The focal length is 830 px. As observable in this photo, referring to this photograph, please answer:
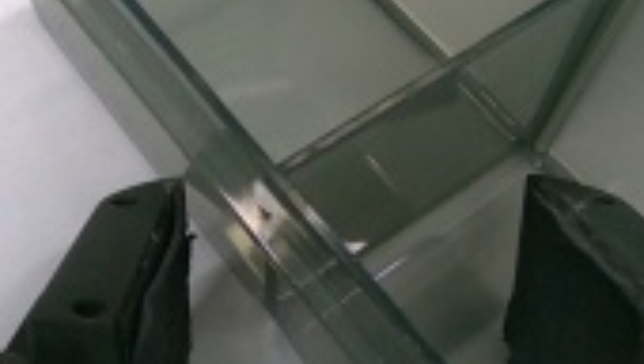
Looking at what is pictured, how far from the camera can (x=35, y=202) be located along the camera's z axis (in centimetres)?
11.6

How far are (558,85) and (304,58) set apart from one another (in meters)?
0.041

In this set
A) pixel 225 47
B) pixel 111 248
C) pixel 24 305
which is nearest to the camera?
pixel 111 248

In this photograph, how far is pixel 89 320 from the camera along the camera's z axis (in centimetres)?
6.8

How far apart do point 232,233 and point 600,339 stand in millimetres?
50

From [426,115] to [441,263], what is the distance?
0.111ft

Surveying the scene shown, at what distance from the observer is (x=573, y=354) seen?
81mm

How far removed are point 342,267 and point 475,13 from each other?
62 mm

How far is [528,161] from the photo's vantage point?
122 mm

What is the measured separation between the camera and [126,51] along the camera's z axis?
8.5 cm

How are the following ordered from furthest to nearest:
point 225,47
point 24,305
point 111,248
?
1. point 225,47
2. point 24,305
3. point 111,248

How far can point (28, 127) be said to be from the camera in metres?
0.122

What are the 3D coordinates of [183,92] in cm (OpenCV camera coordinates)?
(-1.3, -0.8, 7.8)

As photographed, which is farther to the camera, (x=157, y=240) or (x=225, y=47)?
(x=225, y=47)

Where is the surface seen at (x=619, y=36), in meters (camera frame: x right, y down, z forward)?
(0.034, -0.017, 0.097)

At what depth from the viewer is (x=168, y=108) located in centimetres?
8.2

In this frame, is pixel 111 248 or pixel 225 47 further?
pixel 225 47

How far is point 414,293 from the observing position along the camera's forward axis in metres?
0.112

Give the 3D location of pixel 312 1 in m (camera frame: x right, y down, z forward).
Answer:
(-0.002, -0.029, 0.136)

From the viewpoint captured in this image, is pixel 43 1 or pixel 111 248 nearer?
pixel 111 248

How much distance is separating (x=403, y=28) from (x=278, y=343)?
0.183 ft

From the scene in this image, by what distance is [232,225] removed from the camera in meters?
0.106
